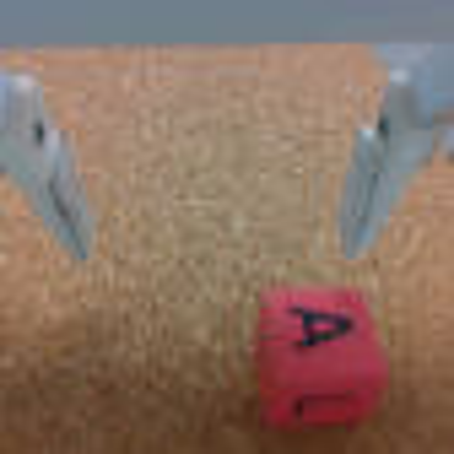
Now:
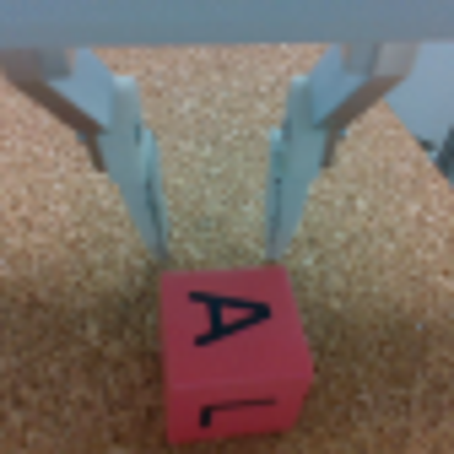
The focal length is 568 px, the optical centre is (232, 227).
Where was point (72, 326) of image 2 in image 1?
[186, 330]
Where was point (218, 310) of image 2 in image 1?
[312, 322]
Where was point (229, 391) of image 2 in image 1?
[322, 386]
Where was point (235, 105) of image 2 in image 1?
[306, 143]
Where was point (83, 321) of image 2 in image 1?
[194, 326]
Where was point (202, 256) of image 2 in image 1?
[285, 277]
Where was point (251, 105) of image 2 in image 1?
[320, 143]
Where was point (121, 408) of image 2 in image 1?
[228, 395]
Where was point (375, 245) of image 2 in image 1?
[429, 271]
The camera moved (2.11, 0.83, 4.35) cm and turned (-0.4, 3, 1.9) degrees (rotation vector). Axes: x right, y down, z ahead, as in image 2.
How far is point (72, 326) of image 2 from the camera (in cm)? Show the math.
In image 1: (186, 330)
Lens distortion: small
Corrected for the turn = (186, 330) rotated by (0.4, -3, -1.9) degrees = (159, 328)
Disparity in x = 159 − 72 = 87 px
Pixels from centre = 159 − 232 = -73 px
Depth = (focal length × move right − pixels from centre × move ahead) / disparity = (568 × 2.11 − (-73) × 4.35) / 87 = (1198.48 − (-317.55)) / 87 = 1516.03 / 87 = 17.4 cm
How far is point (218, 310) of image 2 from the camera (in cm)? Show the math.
In image 1: (312, 322)
Lens distortion: small
Corrected for the turn = (312, 322) rotated by (0.4, -3, -1.9) degrees = (285, 315)
Disparity in x = 285 − 218 = 67 px
Pixels from centre = 285 − 232 = 53 px
Depth = (focal length × move right − pixels from centre × move ahead) / disparity = (568 × 2.11 − 53 × 4.35) / 67 = (1198.48 − 230.55) / 67 = 967.93 / 67 = 14.4 cm
